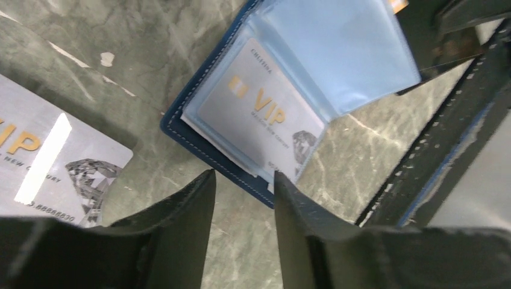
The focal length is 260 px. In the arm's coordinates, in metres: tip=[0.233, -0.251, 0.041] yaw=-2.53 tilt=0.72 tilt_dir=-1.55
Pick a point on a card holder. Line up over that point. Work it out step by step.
Card holder: at (337, 60)
Where the gripper would land: (237, 170)
Error right in the picture ≈ 0.067 m
Error up in the picture ≈ 0.064 m
Picture right, in the arm's axes = (cos(yaw), sin(yaw)) = (cos(-2.53), sin(-2.53)) = (-0.819, -0.574)
Picture up, in the arm's axes = (-sin(yaw), cos(yaw)) = (0.574, -0.819)
Move = error right × picture right + error up × picture up = 0.067 × (-0.819, -0.574) + 0.064 × (0.574, -0.819) = (-0.018, -0.091) m
Goal = tip + move = (0.233, -0.251) + (-0.018, -0.091) = (0.215, -0.342) m
Length of the move = √((-0.018)² + (-0.091)²) = 0.093 m
Lined up already (within 0.02 m)? 0.093 ≥ 0.02, so no
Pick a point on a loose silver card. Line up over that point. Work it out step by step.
Loose silver card: at (57, 153)
Where the gripper would land: (237, 170)
Error right in the picture ≈ -0.090 m
Error up in the picture ≈ 0.020 m
Picture right, in the arm's axes = (cos(yaw), sin(yaw)) = (cos(-2.53), sin(-2.53)) = (-0.819, -0.574)
Picture up, in the arm's axes = (-sin(yaw), cos(yaw)) = (0.574, -0.819)
Move = error right × picture right + error up × picture up = -0.090 × (-0.819, -0.574) + 0.020 × (0.574, -0.819) = (0.085, 0.035) m
Goal = tip + move = (0.233, -0.251) + (0.085, 0.035) = (0.318, -0.216) m
Length of the move = √(0.085² + 0.035²) = 0.092 m
Lined up already (within 0.02 m)? 0.092 ≥ 0.02, so no
